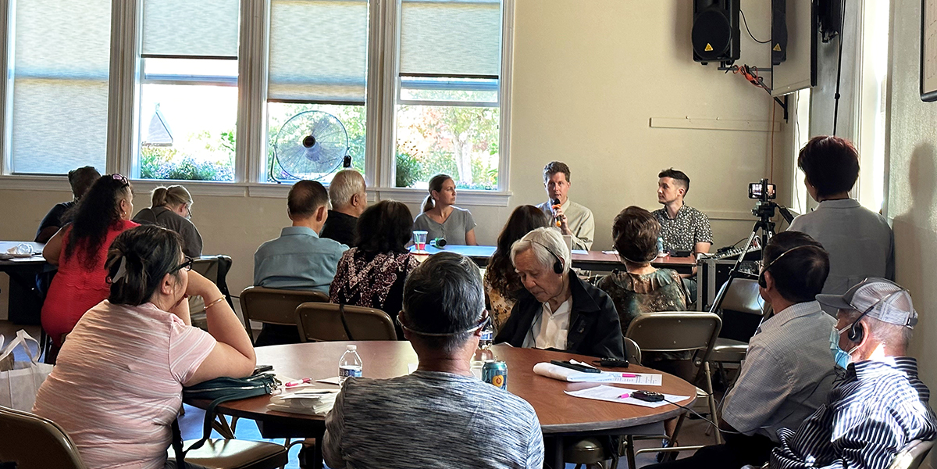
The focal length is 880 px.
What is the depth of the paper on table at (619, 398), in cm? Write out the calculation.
Opposite edges: (565, 391), (689, 396)
True span ≈ 35.1 cm
Span in pixels = √((689 − 565)² + (396 − 391)²) = 124 px
Depth = focal length × true span ÷ span in pixels = 880 × 35.1 ÷ 124 = 249.1 cm
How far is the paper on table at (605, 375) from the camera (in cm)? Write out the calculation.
Opposite edges: (533, 369), (661, 383)
True span ≈ 39.5 cm
Span in pixels = √((661 − 533)² + (383 − 369)²) = 129 px
Depth = focal length × true span ÷ span in pixels = 880 × 39.5 ÷ 129 = 269.5 cm
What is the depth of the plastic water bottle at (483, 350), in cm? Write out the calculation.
Opposite edges: (492, 324), (473, 375)
True span ≈ 17.7 cm
Span in pixels = √((492 − 473)² + (375 − 324)²) = 54 px
Depth = focal length × true span ÷ span in pixels = 880 × 17.7 ÷ 54 = 288.4 cm
